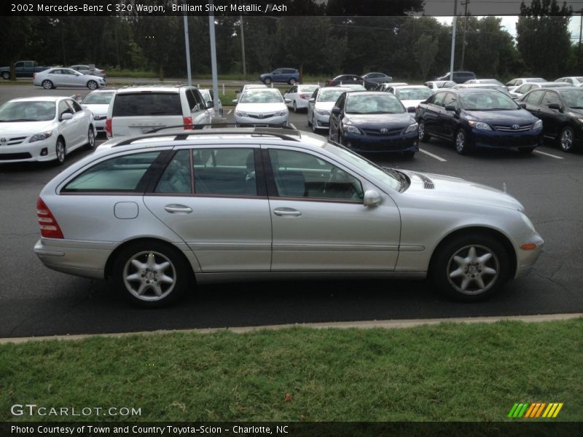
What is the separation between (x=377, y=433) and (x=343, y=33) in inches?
2646

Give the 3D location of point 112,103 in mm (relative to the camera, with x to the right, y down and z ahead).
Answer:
(-3498, -2244, 11586)

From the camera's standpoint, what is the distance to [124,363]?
405 cm

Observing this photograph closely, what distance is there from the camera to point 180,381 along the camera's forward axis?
12.4 feet

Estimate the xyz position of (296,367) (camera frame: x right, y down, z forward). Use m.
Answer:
(0.03, 0.99, 3.93)

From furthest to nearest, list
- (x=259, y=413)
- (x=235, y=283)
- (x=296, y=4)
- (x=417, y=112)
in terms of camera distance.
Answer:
(x=296, y=4), (x=417, y=112), (x=235, y=283), (x=259, y=413)

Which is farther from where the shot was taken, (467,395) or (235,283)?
(235,283)

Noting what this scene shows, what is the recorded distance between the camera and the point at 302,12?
5831cm

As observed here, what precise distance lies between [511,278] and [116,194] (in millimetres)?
3697

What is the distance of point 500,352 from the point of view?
162 inches

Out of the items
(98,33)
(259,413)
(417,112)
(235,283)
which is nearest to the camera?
(259,413)

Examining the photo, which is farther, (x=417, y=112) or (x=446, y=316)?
(x=417, y=112)

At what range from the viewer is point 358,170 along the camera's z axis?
5.39m

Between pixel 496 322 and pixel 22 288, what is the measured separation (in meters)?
4.54

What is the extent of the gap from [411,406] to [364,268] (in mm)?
2007

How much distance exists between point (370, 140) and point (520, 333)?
9697 millimetres

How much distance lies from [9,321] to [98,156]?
1.64 meters

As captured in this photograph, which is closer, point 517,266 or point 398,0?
point 517,266

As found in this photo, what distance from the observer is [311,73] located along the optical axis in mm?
64312

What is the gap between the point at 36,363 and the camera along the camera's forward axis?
4.07 meters

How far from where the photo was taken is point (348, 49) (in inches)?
2581

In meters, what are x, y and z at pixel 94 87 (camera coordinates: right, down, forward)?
(-14.90, -9.94, 44.78)

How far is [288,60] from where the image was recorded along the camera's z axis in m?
62.1
